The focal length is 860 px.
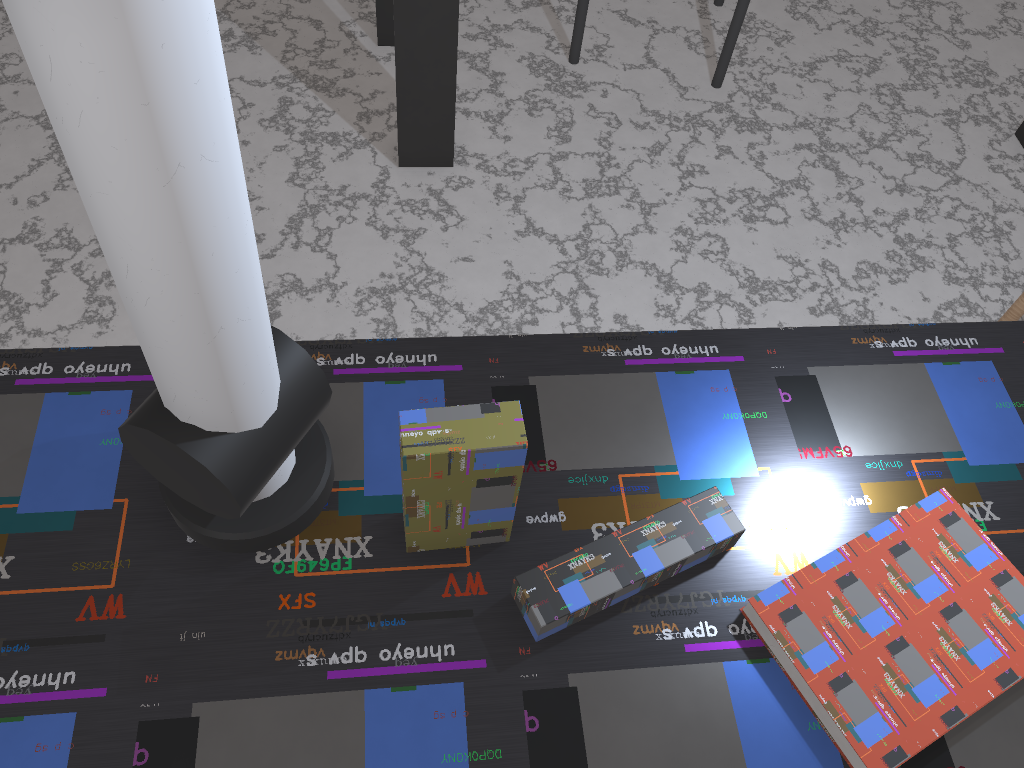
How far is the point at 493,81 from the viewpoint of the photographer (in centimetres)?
219.6

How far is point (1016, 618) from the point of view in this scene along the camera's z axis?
72.4 cm

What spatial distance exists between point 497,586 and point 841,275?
146.1 cm

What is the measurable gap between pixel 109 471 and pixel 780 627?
587mm

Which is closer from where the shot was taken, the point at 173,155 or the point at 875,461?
the point at 173,155

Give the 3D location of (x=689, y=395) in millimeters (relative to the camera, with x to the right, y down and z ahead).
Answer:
(176, 11, 854)

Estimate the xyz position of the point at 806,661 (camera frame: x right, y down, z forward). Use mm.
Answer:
(235, 222, 689)

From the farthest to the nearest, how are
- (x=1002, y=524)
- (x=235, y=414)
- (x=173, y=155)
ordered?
(x=1002, y=524), (x=235, y=414), (x=173, y=155)

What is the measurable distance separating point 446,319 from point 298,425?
3.596 feet

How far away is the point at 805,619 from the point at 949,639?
4.72 inches

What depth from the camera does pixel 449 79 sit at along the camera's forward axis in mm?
1803

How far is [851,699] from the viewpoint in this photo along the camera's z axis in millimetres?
675

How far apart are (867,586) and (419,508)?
1.262 feet

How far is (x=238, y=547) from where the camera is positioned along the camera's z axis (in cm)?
71.1

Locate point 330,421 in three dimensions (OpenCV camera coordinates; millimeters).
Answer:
(-169, 35, 803)

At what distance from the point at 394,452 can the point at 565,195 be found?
131.3 cm

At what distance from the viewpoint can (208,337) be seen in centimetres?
52.2

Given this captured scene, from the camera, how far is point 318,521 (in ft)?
2.449

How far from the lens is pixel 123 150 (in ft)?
1.297

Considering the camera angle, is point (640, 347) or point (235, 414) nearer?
point (235, 414)

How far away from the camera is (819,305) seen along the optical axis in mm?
1860

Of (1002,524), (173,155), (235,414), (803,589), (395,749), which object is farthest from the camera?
(1002,524)

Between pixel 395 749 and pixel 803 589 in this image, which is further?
pixel 803 589
